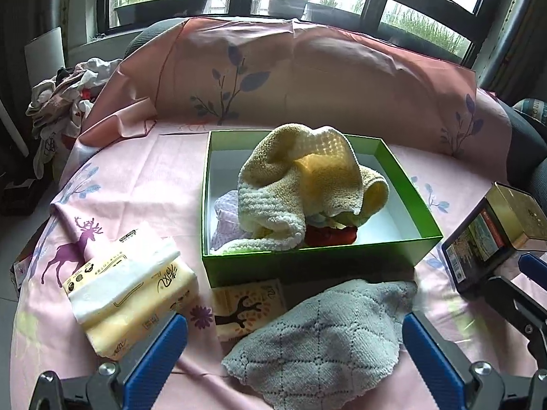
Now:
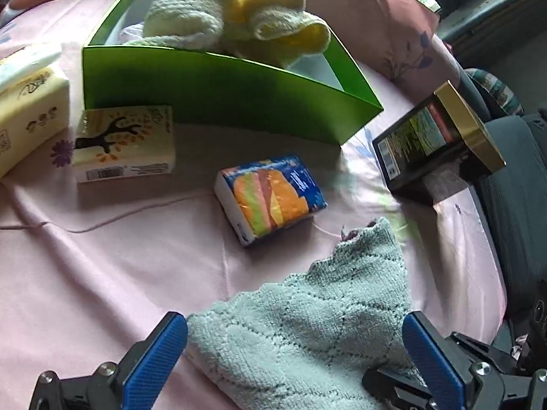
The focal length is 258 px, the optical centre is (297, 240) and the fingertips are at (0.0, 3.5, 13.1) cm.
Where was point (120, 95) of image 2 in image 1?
[236, 276]
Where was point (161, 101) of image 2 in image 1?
[270, 276]
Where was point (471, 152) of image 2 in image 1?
[520, 250]
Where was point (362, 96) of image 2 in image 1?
[428, 233]
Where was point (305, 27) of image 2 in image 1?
[369, 189]
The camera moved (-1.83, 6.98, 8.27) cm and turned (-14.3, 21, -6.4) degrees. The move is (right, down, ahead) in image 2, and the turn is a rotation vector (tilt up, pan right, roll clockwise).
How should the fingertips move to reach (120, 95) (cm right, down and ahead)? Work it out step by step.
In image 1: (236, 276)
Lens distortion: too large to triangulate
Estimated depth ≈ 12.7 cm
Right of the camera ≈ -12.5 cm
Down from the camera ≈ -10.2 cm
From the fingertips = (right, down, depth) − fingertips = (-12.5, -10.2, 12.7) − (0.0, 3.5, 13.1) = (-12.5, -13.7, -0.4) cm
Would closing now pinch that exact spot? no
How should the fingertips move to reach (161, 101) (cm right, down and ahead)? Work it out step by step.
In image 1: (270, 276)
Lens distortion: too large to triangulate
Estimated depth ≈ 15.1 cm
Right of the camera ≈ -10.1 cm
Down from the camera ≈ -10.3 cm
From the fingertips = (right, down, depth) − fingertips = (-10.1, -10.3, 15.1) − (0.0, 3.5, 13.1) = (-10.1, -13.8, 2.0) cm
Would closing now pinch that exact spot? no
